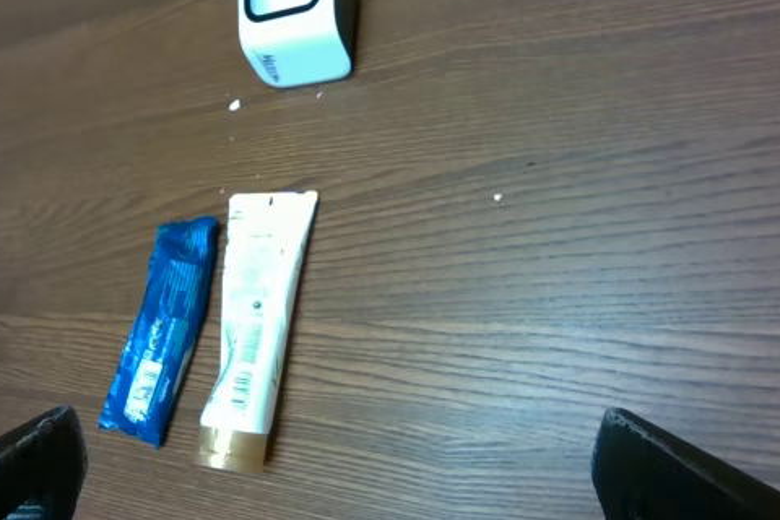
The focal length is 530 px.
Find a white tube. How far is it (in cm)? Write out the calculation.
Pixel: (270, 215)
Endpoints: (220, 466), (274, 194)
Apparent size = √((274 − 220)² + (466 − 194)²) = 277 px
True size ≈ 21.0 cm
Distance = focal length × true size / apparent size = 530 × 21.0 / 277 = 40.2 cm
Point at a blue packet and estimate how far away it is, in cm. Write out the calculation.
Pixel: (166, 327)
Endpoints: (130, 435), (198, 217)
Apparent size = √((198 − 130)² + (435 − 217)²) = 228 px
True size ≈ 18.2 cm
Distance = focal length × true size / apparent size = 530 × 18.2 / 228 = 42.3 cm
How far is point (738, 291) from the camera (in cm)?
29.5
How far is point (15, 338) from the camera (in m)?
0.525
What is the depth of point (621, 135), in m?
0.350
